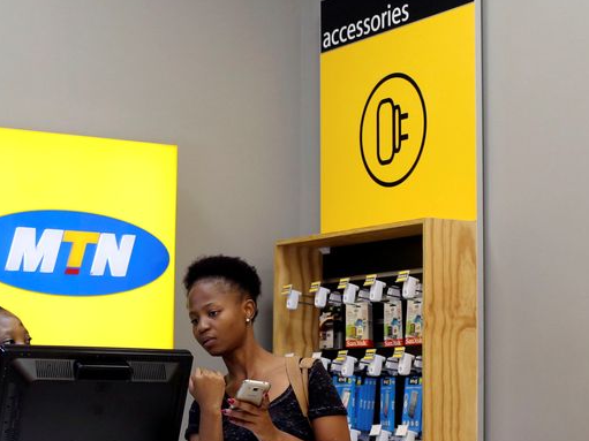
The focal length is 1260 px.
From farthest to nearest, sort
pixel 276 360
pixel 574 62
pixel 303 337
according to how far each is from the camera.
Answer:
pixel 303 337
pixel 574 62
pixel 276 360

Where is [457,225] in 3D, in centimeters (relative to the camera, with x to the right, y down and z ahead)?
(67, 2, 523)

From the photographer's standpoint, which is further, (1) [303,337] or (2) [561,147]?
(1) [303,337]

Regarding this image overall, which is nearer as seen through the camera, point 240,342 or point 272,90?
point 240,342

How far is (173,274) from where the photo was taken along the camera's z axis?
5.84 metres

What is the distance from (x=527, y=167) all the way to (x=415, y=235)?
67cm

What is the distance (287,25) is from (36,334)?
219 cm

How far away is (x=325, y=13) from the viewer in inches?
250

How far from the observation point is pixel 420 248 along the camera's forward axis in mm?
5531

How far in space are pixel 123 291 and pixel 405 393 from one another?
1.37m

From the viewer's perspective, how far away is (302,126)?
662cm

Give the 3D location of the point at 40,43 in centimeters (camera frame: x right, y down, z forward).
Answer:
(-117, -82, 584)

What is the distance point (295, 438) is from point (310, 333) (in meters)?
2.50

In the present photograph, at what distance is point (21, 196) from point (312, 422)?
230 centimetres

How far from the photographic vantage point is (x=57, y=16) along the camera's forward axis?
5890 mm

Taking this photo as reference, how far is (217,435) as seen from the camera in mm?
3511

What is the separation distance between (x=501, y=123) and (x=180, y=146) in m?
1.70

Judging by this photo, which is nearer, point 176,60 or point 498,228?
point 498,228

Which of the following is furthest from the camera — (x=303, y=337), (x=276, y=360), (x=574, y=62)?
(x=303, y=337)

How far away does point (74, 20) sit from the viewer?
5945 mm

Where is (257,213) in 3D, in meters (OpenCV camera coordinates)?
(-0.19, -0.04, 6.41)

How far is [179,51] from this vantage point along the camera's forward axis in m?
6.26

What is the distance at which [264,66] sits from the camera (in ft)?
21.4
